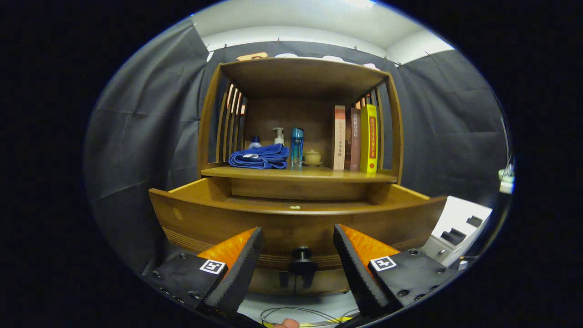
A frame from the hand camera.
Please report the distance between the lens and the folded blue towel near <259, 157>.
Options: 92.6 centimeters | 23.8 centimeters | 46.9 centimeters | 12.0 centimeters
46.9 centimeters
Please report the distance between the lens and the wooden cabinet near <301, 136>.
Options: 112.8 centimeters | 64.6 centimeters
64.6 centimeters
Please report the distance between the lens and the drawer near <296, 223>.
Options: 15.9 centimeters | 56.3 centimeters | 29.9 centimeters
15.9 centimeters
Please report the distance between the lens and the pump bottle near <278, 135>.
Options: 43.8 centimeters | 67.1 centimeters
67.1 centimeters
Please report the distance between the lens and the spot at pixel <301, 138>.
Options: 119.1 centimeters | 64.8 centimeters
64.8 centimeters
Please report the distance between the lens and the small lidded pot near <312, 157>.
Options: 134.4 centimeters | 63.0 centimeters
63.0 centimeters
